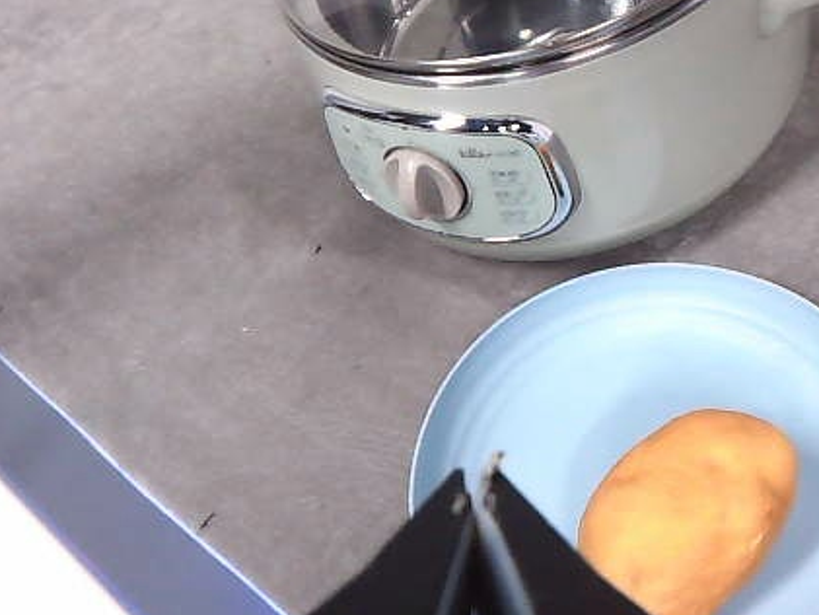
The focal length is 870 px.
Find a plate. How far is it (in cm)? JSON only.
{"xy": [615, 364], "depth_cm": 39.8}
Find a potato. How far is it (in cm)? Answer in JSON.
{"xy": [691, 516], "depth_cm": 29.7}
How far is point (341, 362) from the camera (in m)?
0.444
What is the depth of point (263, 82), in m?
0.581
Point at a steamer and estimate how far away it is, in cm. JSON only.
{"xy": [615, 109], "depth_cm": 34.5}
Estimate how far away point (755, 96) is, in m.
0.379
